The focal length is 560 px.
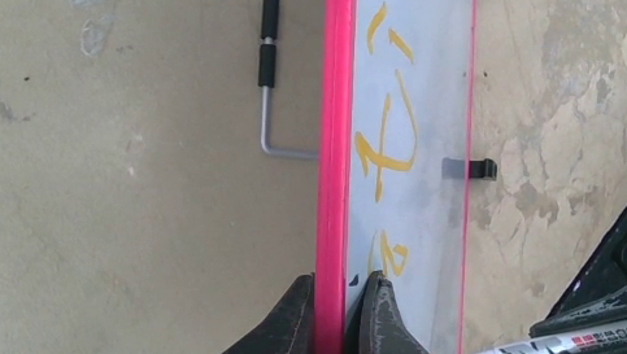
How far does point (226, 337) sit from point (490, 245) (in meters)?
0.209

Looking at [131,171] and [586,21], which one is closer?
[131,171]

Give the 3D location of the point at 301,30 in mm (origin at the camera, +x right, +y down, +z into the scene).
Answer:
(-7, -96, 372)

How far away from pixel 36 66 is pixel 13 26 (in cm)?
2.3

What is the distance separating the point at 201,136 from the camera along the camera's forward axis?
0.349 metres

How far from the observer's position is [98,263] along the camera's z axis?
1.076ft

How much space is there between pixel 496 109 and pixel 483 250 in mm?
111

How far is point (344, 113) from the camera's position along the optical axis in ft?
0.391

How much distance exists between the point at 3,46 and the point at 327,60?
0.263 m

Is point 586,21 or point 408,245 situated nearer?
point 408,245

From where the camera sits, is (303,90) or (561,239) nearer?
(303,90)

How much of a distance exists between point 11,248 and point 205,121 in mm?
126

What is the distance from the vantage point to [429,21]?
0.209m

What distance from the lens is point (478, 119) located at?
1.379 feet

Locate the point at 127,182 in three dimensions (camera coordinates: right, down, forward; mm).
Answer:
(-106, 3, 334)

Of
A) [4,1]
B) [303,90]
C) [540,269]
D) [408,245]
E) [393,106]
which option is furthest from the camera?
[540,269]

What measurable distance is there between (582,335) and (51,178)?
28.1 centimetres

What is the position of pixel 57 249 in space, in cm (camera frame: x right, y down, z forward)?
(-14.0, 4.1, 32.2)

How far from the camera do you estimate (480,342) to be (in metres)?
0.418

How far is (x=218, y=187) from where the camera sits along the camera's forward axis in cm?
35.2

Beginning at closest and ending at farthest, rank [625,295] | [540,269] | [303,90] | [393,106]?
[393,106]
[625,295]
[303,90]
[540,269]

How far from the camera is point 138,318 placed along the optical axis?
334 millimetres

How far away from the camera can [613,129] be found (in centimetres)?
47.0
